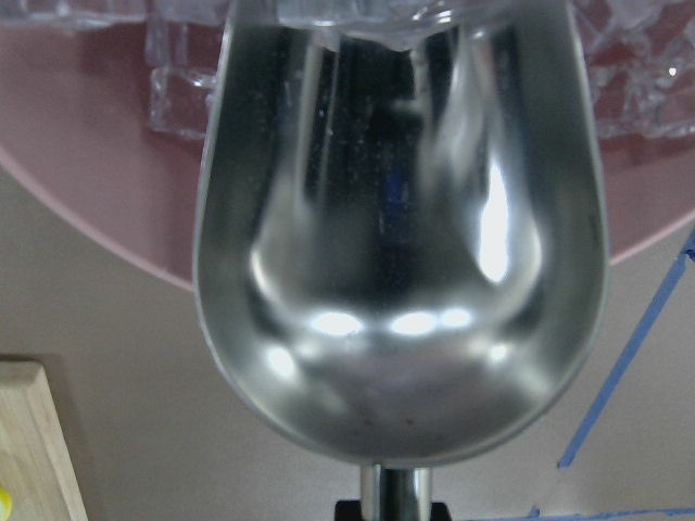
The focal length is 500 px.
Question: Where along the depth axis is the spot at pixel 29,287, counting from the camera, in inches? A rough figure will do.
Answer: Maybe 9 inches.

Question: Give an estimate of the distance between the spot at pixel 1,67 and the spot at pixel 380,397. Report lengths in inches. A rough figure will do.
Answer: I'd say 4 inches.

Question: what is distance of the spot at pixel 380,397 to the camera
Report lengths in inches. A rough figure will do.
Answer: It's 5 inches away.

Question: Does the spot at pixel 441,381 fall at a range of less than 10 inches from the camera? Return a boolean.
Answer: true

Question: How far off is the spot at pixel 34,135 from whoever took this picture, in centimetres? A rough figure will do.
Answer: Depth: 11 centimetres.

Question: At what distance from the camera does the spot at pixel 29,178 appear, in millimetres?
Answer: Somewhere near 111 millimetres.

